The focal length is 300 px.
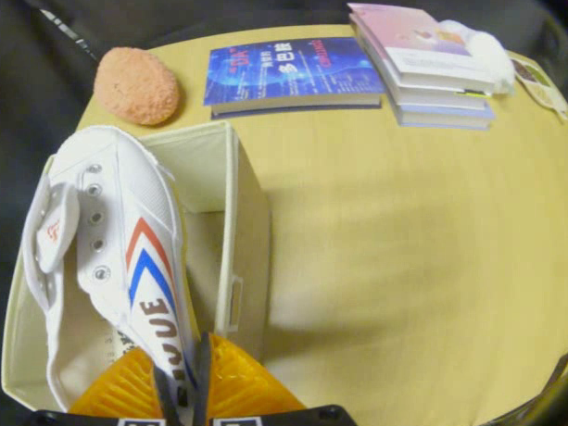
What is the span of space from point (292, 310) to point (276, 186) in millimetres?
173

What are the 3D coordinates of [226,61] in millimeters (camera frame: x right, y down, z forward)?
(-77, -297, 456)

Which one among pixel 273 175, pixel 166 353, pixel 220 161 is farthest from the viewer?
pixel 273 175

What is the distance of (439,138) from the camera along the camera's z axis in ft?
1.290

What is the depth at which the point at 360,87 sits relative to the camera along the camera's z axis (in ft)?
1.290

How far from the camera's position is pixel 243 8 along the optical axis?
1.955ft

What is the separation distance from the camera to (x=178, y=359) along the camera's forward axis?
0.106 m

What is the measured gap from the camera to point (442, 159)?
1.235 feet

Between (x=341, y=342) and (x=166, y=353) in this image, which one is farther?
(x=341, y=342)

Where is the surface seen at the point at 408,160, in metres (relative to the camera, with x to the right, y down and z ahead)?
(0.171, -0.078, 0.381)

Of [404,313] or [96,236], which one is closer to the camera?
[96,236]

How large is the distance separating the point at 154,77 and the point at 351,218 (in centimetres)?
37.2

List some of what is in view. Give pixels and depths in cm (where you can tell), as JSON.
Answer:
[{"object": "white canvas shoe", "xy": [119, 247], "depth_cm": 11.9}, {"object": "cream fabric storage box", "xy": [246, 233]}, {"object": "blue book", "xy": [295, 74], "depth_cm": 41.8}, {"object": "yellow table", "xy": [421, 266], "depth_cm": 31.7}]

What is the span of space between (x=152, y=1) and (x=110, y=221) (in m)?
0.753

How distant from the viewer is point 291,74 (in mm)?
419

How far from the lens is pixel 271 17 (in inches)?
24.76

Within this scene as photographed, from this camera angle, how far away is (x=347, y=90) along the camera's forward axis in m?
0.393

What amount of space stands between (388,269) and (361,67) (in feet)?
1.085
